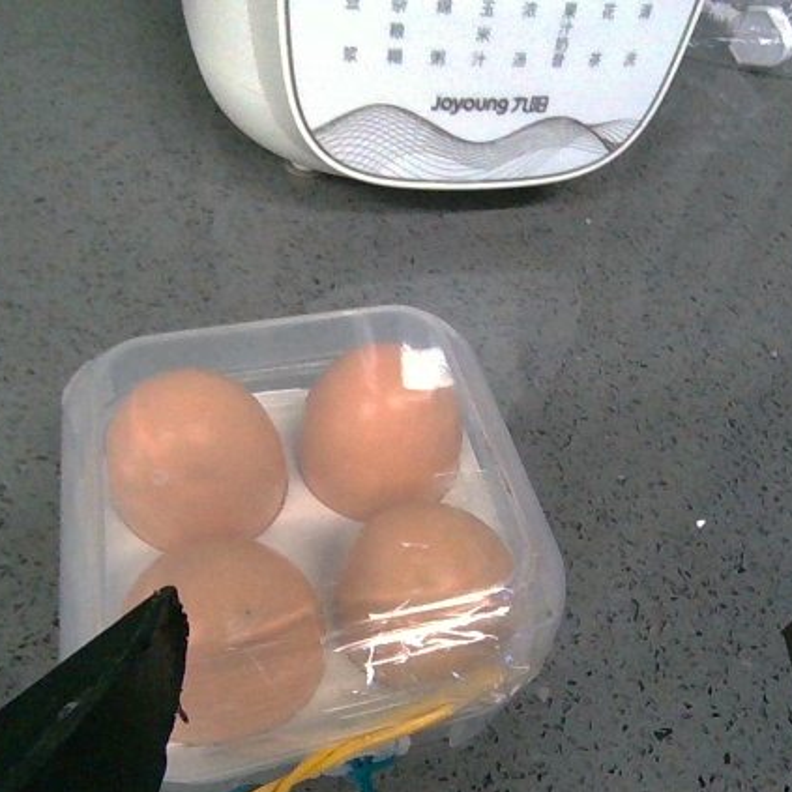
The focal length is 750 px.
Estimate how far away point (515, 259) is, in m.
0.311
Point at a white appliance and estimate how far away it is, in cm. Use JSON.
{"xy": [457, 94], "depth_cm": 26.8}
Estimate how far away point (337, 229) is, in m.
0.308
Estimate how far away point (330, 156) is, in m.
0.279
